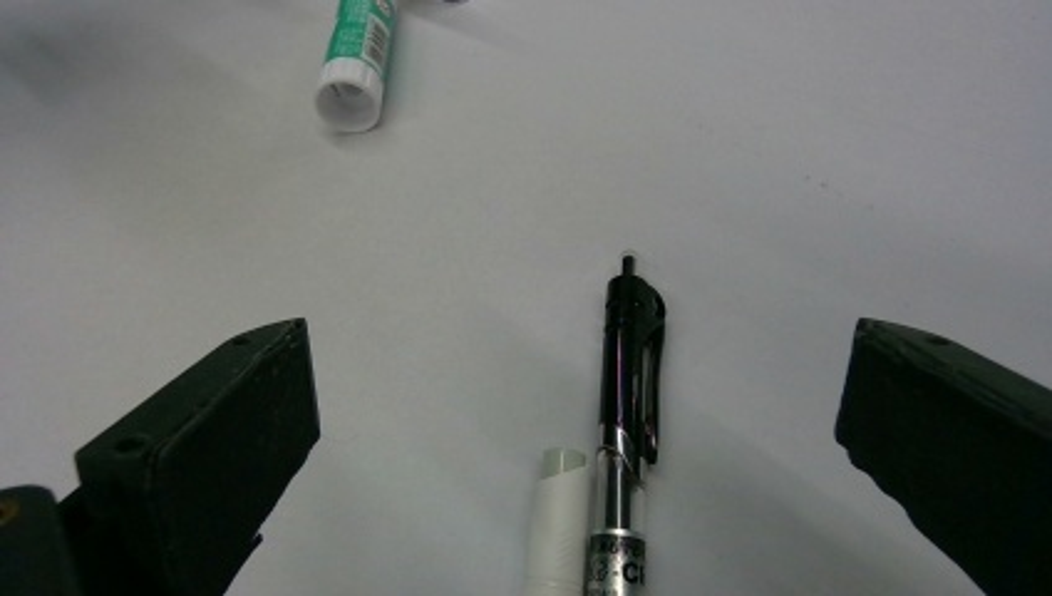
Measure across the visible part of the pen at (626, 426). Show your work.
Actual size: about 1.3 cm
Edges: (601, 425), (656, 429)
Size in pixels = sqrt((656 - 601)^2 + (429 - 425)^2) = 55 px
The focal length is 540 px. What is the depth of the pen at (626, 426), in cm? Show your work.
Depth = focal length * actual size / size in pixels = 540 * 1.3 / 55 = 12.8 cm
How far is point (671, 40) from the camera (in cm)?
22.0
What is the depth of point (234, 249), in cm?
19.5
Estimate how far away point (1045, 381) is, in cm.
12.4
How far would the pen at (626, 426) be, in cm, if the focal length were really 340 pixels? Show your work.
Depth = focal length * actual size / size in pixels = 340 * 1.3 / 55 = 8.0 cm
